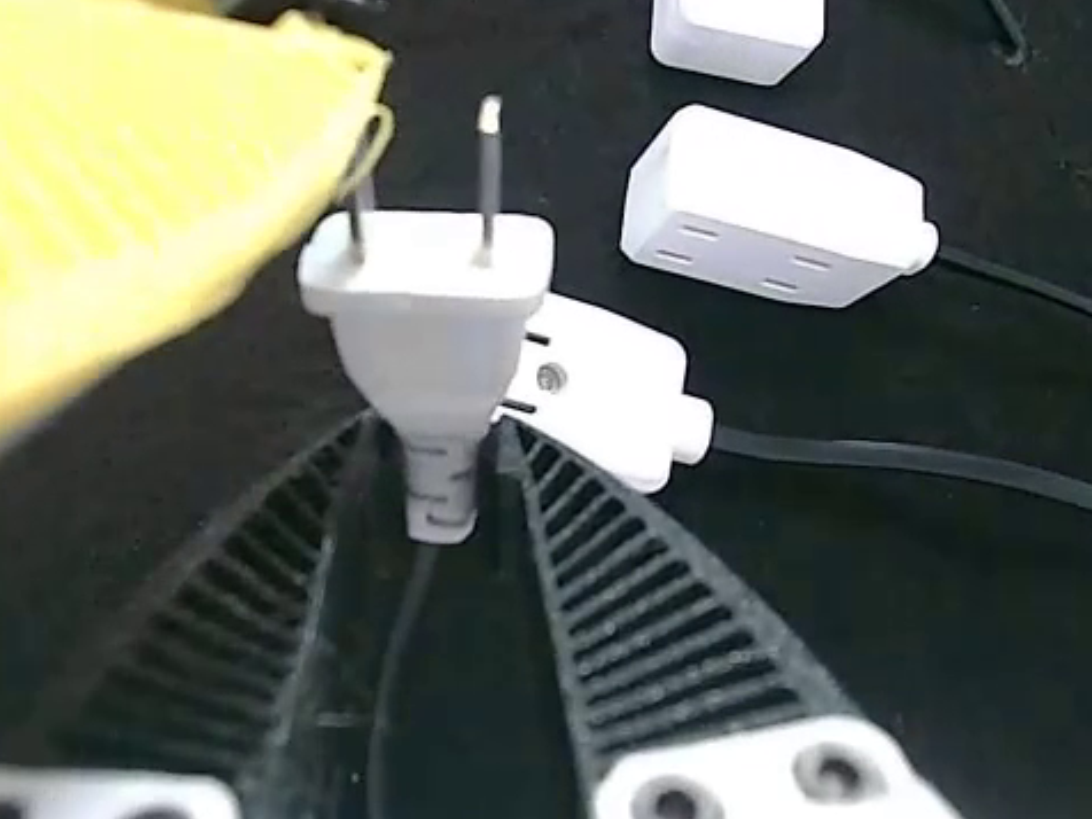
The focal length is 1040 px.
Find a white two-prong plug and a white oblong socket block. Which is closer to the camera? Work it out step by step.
White two-prong plug: pixel (432, 292), depth: about 10.3 cm
White oblong socket block: pixel (778, 209), depth: about 17.8 cm
Comparison: 10.3 < 17.8
Answer: white two-prong plug
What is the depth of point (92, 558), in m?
0.17
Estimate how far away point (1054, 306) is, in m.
0.22
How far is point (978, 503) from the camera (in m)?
0.20
